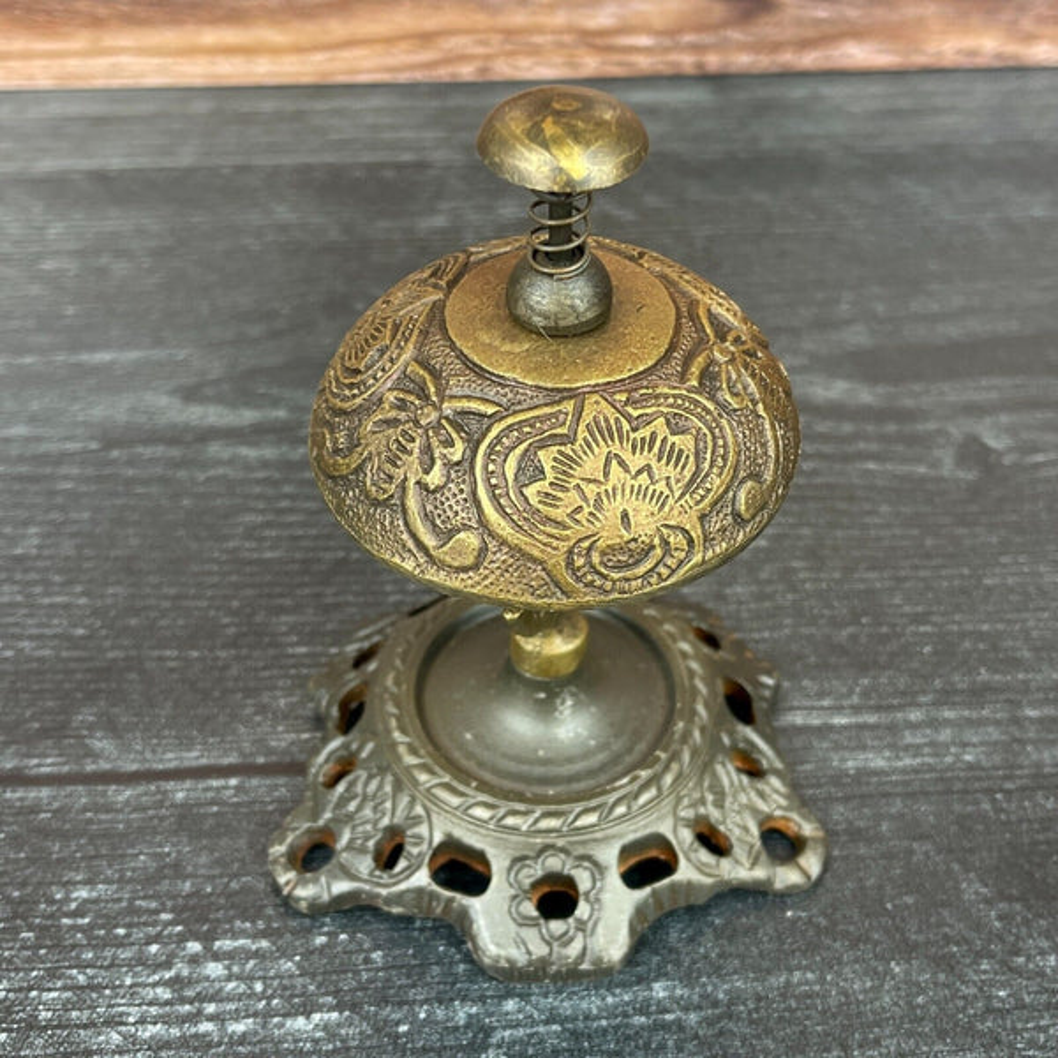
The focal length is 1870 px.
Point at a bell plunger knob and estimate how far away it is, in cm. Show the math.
Location: (563, 193)
Edge pixels: (558, 335), (563, 87)
Span in the image = √((563 − 558)² + (335 − 87)²) = 248 px
True span ≈ 3.8 cm
Depth = focal length × true span / span in the image = 1870 × 3.8 / 248 = 28.7 cm
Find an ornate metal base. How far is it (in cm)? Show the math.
Location: (545, 785)
Edge pixels: (307, 790), (783, 774)
Span in the image = √((783 − 307)² + (790 − 774)²) = 476 px
True span ≈ 9.1 cm
Depth = focal length × true span / span in the image = 1870 × 9.1 / 476 = 35.8 cm
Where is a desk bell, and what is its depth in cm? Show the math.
Location: (552, 581)
Edge pixels: (538, 976), (566, 87)
Span in the image = √((566 − 538)² + (976 − 87)²) = 889 px
True span ≈ 14.9 cm
Depth = focal length × true span / span in the image = 1870 × 14.9 / 889 = 31.3 cm
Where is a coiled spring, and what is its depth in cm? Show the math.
Location: (559, 233)
Edge pixels: (558, 277), (561, 193)
Span in the image = √((561 − 558)² + (277 − 193)²) = 84 px
True span ≈ 1.3 cm
Depth = focal length × true span / span in the image = 1870 × 1.3 / 84 = 28.9 cm
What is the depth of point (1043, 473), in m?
0.455
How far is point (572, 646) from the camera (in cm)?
35.4
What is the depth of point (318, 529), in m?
0.440
